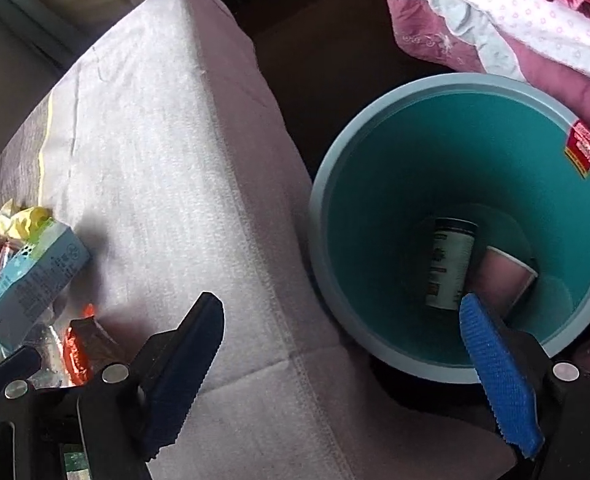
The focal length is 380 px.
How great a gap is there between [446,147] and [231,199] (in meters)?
0.21

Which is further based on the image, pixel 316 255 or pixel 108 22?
pixel 108 22

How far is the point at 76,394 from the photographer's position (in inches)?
2.92

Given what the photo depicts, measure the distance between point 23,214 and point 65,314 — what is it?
127mm

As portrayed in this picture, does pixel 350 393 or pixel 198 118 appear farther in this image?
pixel 198 118

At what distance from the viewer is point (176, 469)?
22.2cm

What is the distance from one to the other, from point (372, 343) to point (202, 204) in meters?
0.15

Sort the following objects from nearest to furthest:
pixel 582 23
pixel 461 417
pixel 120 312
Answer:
pixel 582 23 → pixel 120 312 → pixel 461 417

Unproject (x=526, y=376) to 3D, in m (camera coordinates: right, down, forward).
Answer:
(0.050, 0.032, 0.069)

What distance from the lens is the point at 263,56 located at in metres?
1.02

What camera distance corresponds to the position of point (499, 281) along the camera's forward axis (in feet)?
1.25

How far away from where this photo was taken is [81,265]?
299 mm

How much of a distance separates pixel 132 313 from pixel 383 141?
0.810ft

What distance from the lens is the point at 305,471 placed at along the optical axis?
188 millimetres

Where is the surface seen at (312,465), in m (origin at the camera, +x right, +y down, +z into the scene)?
(0.006, 0.129, 0.188)

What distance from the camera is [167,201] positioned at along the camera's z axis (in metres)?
0.28

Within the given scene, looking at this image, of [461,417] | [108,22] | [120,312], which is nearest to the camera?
[120,312]

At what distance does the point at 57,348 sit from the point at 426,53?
66.1cm

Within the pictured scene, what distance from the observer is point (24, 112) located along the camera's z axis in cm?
84.5

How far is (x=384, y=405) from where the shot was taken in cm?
26.2

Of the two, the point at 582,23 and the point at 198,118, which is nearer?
the point at 582,23

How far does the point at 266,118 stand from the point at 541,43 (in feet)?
0.86

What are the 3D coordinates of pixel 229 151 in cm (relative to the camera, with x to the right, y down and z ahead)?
(-5.0, -6.5, 27.4)
